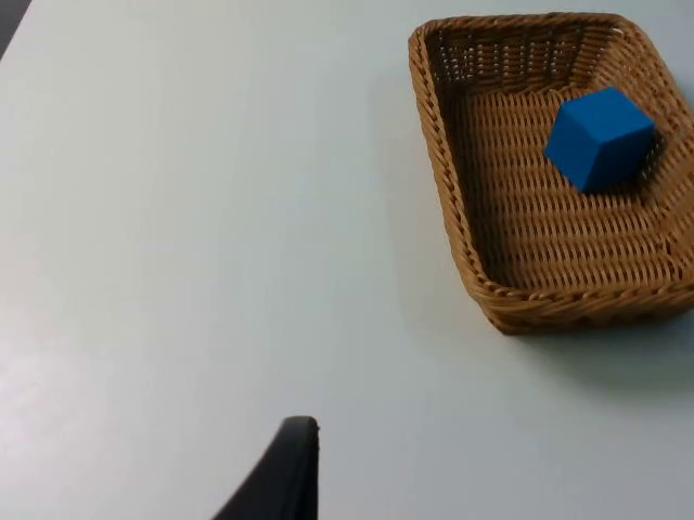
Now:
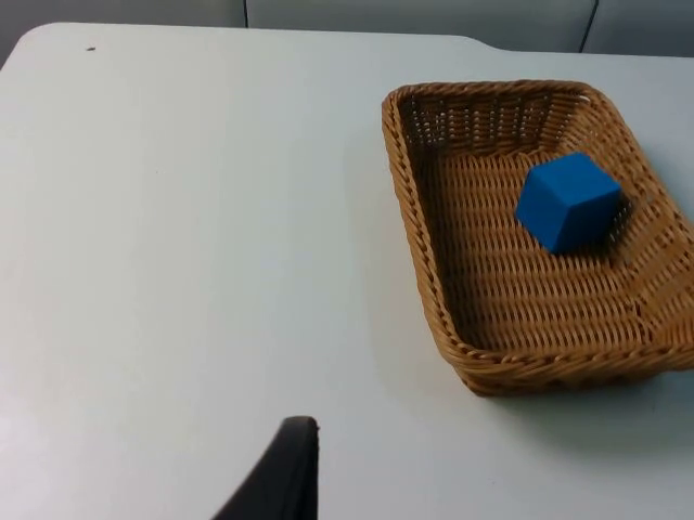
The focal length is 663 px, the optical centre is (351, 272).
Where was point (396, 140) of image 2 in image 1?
[423, 77]
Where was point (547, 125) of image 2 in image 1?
[578, 59]
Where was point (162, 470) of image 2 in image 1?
[198, 404]
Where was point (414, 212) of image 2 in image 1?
[442, 151]
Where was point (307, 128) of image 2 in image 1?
[332, 67]
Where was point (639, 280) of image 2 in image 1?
[670, 217]
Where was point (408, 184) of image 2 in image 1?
[435, 123]
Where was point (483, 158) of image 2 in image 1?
[512, 95]
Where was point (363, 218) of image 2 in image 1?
[390, 159]
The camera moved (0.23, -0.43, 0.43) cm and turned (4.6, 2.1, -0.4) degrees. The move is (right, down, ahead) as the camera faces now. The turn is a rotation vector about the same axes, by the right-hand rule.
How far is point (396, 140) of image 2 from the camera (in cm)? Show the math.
In image 1: (423, 77)
Lens distortion: small
Without the rotation = (423, 77) rotated by (-4.6, -2.1, 0.4) degrees = (398, 135)
Parallax in y = 135 − 140 = -5 px, too small to triangulate
Depth ≈ 53.6 cm
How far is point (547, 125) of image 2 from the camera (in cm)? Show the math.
In image 1: (578, 59)
Lens distortion: small
Without the rotation = (578, 59) rotated by (-4.6, -2.1, 0.4) degrees = (548, 120)
Parallax in y = 120 − 125 = -5 px, too small to triangulate
Depth ≈ 60.5 cm
